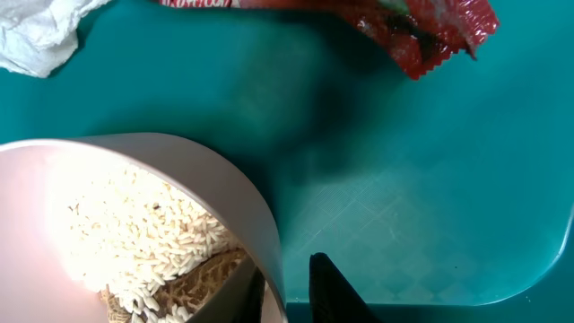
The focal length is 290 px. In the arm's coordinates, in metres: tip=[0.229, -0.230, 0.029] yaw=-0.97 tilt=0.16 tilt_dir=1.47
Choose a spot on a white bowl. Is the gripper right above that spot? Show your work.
White bowl: pixel (45, 164)
Spot straight below the gripper: (295, 210)
Error right in the picture: about -0.095 m
Error up in the picture: about 0.025 m
Picture right, in the arm's axes = (cos(yaw), sin(yaw)) = (cos(-0.97), sin(-0.97)) = (0.565, -0.825)
Picture up, in the arm's axes = (-sin(yaw), cos(yaw)) = (0.825, 0.565)
Move = error right * picture right + error up * picture up = -0.095 * (0.565, -0.825) + 0.025 * (0.825, 0.565) = (-0.033, 0.092) m
Target = tip + move = (0.229, -0.230) + (-0.033, 0.092) = (0.196, -0.138) m
Distance to move = sqrt((-0.033)^2 + 0.092^2) = 0.098 m
Lined up (within 0.02 m)? 0.098 >= 0.02, so no
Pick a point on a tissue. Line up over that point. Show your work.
Tissue: pixel (39, 21)
Spot straight below the gripper: (295, 210)
Error right in the picture: about -0.091 m
Error up in the picture: about 0.074 m
Picture right, in the arm's axes = (cos(yaw), sin(yaw)) = (cos(-0.97), sin(-0.97)) = (0.565, -0.825)
Picture up, in the arm's axes = (-sin(yaw), cos(yaw)) = (0.825, 0.565)
Move = error right * picture right + error up * picture up = -0.091 * (0.565, -0.825) + 0.074 * (0.825, 0.565) = (0.010, 0.117) m
Target = tip + move = (0.229, -0.230) + (0.010, 0.117) = (0.239, -0.113) m
Distance to move = sqrt(0.010^2 + 0.117^2) = 0.117 m
Lined up before moving (within 0.02 m)? 0.117 >= 0.02, so no
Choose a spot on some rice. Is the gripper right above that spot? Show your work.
Rice: pixel (142, 233)
Spot straight below the gripper: (295, 210)
Error right in the picture: about -0.062 m
Error up in the picture: about -0.006 m
Picture right, in the arm's axes = (cos(yaw), sin(yaw)) = (cos(-0.97), sin(-0.97)) = (0.565, -0.825)
Picture up, in the arm's axes = (-sin(yaw), cos(yaw)) = (0.825, 0.565)
Move = error right * picture right + error up * picture up = -0.062 * (0.565, -0.825) + (-0.006) * (0.825, 0.565) = (-0.040, 0.048) m
Target = tip + move = (0.229, -0.230) + (-0.040, 0.048) = (0.189, -0.182) m
Distance to move = sqrt((-0.040)^2 + 0.048^2) = 0.062 m
Lined up (within 0.02 m)? 0.062 >= 0.02, so no
